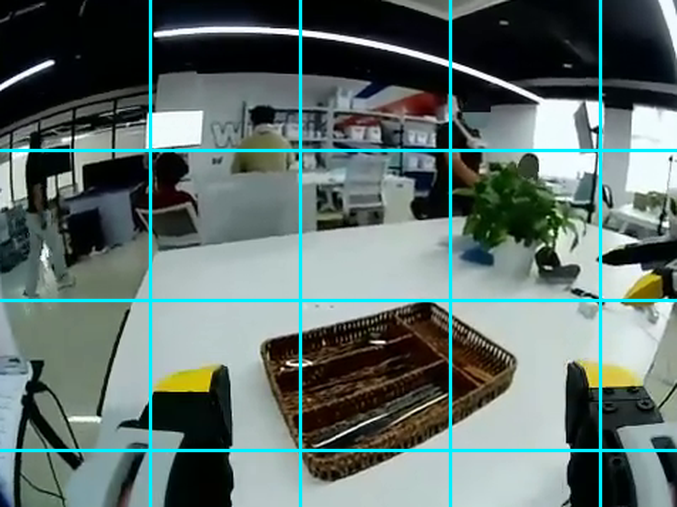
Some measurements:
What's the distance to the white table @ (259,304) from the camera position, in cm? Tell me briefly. Roughly 68.7 cm from the viewpoint.
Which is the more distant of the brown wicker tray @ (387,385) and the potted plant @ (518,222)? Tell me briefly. The farther one is the potted plant.
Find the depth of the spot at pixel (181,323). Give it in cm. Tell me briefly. Maybe 59.2 cm.
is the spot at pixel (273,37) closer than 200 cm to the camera no
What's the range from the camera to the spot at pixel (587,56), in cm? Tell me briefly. I'd say 218.3 cm.
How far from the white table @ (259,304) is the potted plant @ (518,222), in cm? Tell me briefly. Approximately 70.2 cm.
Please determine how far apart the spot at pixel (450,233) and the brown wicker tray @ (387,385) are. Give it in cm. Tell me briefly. 99.1 cm or so.
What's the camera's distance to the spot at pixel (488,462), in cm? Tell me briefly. I'd estimate 27.6 cm.
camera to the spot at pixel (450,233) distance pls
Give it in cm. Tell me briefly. Roughly 124.3 cm from the viewpoint.
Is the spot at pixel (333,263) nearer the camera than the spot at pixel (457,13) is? yes
